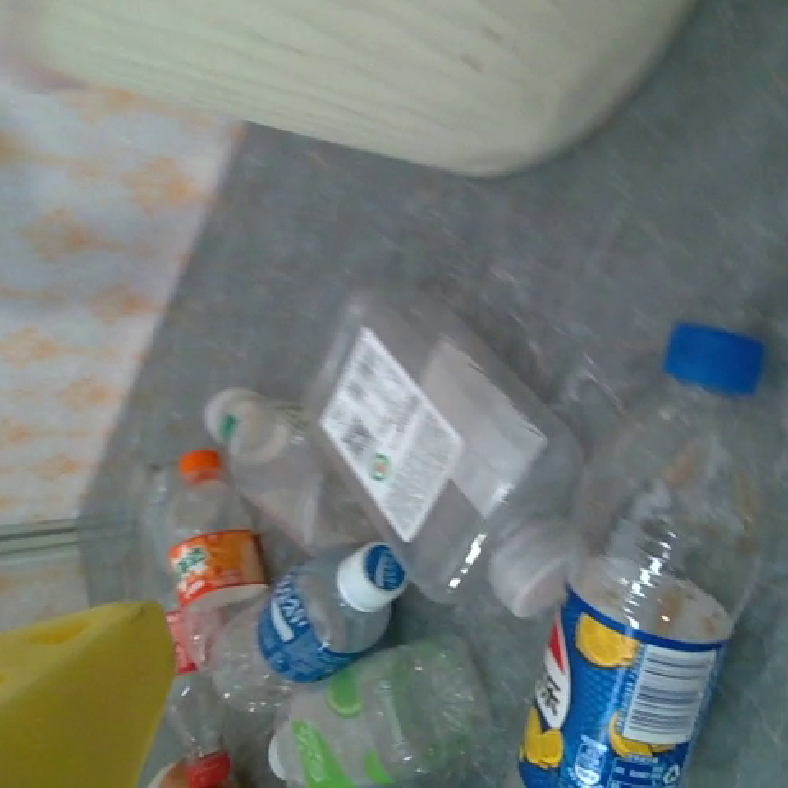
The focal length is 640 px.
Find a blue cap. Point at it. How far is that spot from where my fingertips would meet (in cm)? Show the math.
Where the fingertips would meet: pixel (490, 629), depth ~ 9.3 cm
Blue cap: pixel (716, 360), depth ~ 19.9 cm
Forward = object depth - fingertip depth = 19.9 - 9.3 = 10.6 cm
Right of the fingertips ~ 7.1 cm
Down from the fingertips ~ -4.4 cm
Straight-line distance = sqrt(forward**2 + right**2 + down**2) = sqrt(10.6**2 + 7.1**2 + (-4.4)**2) = 13.5 cm
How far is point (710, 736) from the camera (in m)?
0.236
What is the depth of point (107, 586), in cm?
74.4
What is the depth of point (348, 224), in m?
0.405
